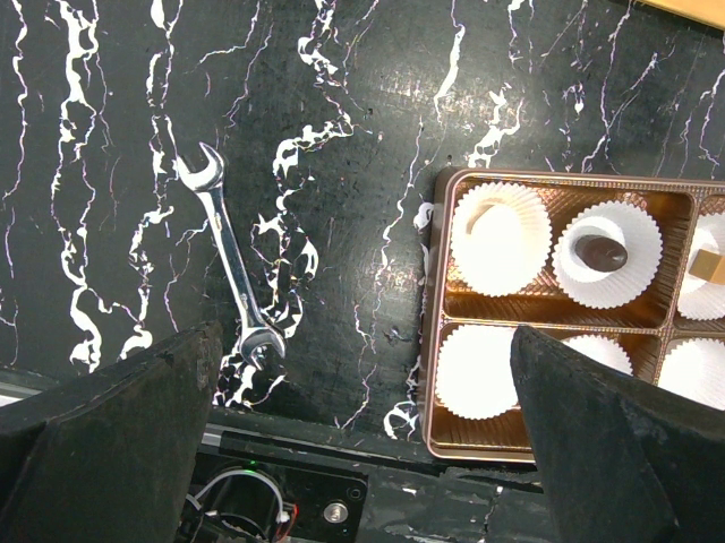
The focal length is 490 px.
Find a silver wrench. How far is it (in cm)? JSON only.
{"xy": [205, 181], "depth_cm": 35.0}
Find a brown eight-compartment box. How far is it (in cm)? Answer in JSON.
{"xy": [646, 322], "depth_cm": 33.6}
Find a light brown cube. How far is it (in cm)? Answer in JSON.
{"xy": [711, 266], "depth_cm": 34.5}
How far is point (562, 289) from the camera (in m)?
0.342
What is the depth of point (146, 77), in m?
0.332
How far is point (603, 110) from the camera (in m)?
0.340
